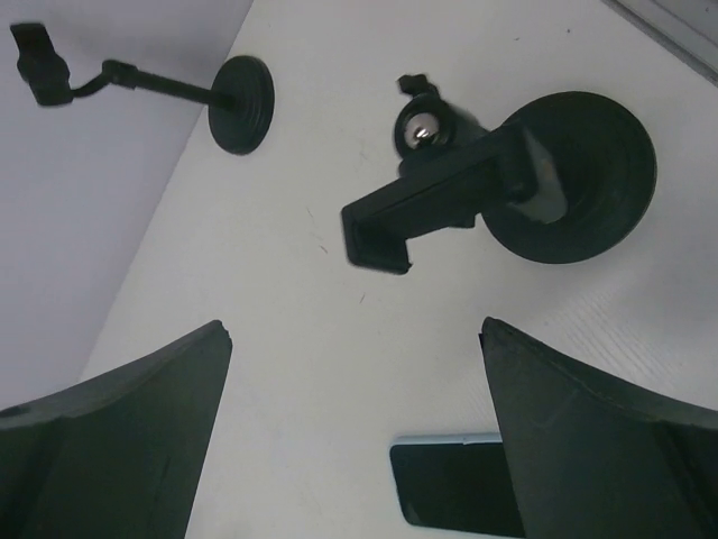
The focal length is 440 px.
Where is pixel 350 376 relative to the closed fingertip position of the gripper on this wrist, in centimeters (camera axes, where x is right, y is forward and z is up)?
(-0.8, 28.0, -8.2)

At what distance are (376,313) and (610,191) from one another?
21.5cm

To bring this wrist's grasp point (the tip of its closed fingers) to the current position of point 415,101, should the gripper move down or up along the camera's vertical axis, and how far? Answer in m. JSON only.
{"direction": "up", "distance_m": 0.082}

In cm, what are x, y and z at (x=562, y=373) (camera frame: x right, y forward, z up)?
(4.4, 9.5, -2.1)

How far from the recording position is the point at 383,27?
380 mm

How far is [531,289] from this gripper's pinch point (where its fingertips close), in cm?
20.4

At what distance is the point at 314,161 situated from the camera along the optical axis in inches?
17.49

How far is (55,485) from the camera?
0.212ft

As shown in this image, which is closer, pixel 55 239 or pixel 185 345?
pixel 185 345

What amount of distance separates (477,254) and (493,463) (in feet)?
0.517

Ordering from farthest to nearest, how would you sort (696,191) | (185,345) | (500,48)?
(500,48)
(696,191)
(185,345)

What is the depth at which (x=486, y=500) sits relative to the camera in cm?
33.2

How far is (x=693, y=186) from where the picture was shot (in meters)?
0.248

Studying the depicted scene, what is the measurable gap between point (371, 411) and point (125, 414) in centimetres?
35.2

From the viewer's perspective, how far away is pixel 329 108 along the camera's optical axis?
1.401 ft

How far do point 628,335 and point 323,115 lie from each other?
32.5 cm

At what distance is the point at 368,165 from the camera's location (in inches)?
15.72

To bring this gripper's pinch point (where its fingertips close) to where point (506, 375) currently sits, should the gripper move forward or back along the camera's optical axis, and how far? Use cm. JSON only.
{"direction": "back", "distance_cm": 2.4}

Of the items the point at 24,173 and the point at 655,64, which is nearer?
the point at 655,64

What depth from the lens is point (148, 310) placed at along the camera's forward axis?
0.709m

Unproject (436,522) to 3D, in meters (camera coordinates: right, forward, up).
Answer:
(0.064, 0.362, -0.206)

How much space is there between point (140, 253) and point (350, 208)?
0.657m

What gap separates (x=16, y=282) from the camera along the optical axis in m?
0.641

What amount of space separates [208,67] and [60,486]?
562 mm

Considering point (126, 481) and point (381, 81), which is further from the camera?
point (381, 81)

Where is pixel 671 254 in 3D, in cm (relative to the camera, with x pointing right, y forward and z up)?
(18.4, 25.6, 1.2)

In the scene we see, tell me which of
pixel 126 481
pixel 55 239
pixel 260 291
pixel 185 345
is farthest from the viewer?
pixel 55 239
